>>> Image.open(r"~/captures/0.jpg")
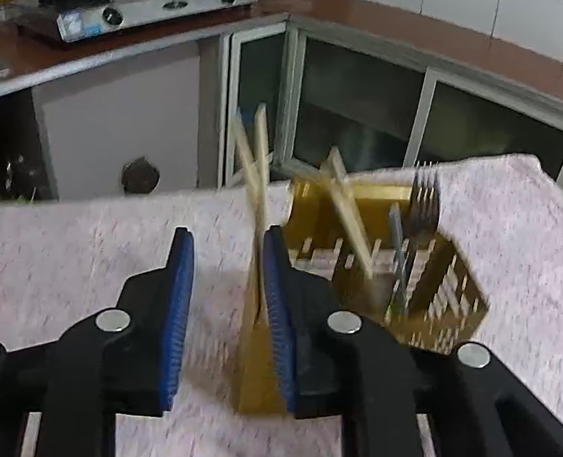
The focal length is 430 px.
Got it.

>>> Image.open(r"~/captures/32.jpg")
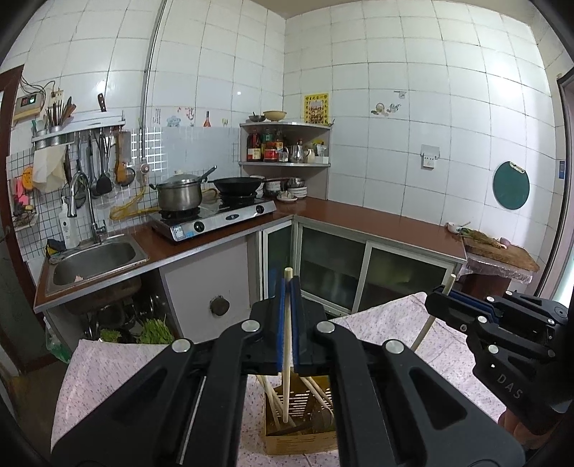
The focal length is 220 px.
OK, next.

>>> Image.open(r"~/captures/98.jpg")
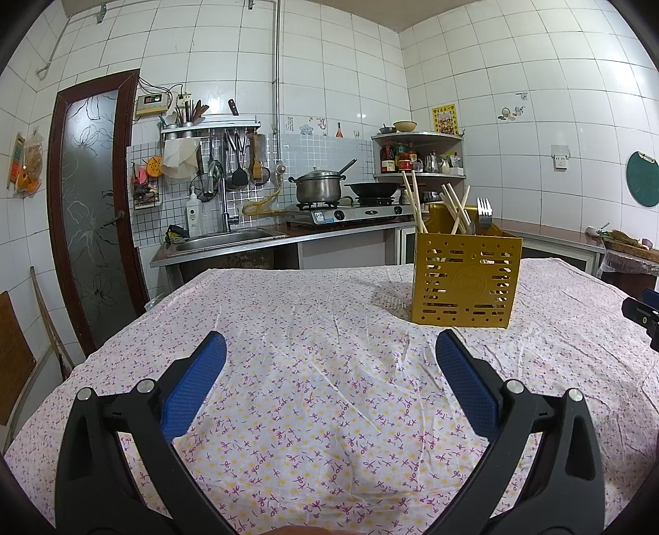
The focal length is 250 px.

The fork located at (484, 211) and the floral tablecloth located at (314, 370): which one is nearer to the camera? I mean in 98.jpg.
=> The floral tablecloth is nearer.
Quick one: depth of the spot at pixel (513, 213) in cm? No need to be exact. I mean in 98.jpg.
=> The spot at pixel (513, 213) sits about 147 cm away.
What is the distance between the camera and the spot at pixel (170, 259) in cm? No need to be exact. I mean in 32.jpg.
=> It's about 82 cm away.
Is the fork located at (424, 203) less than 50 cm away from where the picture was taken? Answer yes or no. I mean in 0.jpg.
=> Yes.
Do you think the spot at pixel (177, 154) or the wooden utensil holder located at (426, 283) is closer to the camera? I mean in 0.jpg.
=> The nearer one is the wooden utensil holder located at (426, 283).
